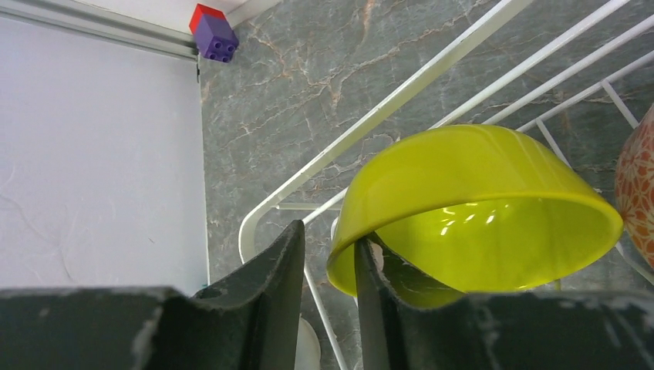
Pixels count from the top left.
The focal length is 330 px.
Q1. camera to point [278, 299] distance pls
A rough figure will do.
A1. approximately 77mm

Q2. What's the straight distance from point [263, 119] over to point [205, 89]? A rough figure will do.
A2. approximately 137mm

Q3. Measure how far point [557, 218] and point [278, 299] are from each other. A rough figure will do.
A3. approximately 136mm

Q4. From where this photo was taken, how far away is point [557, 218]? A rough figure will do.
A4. approximately 150mm

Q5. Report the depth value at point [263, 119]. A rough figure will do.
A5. approximately 360mm

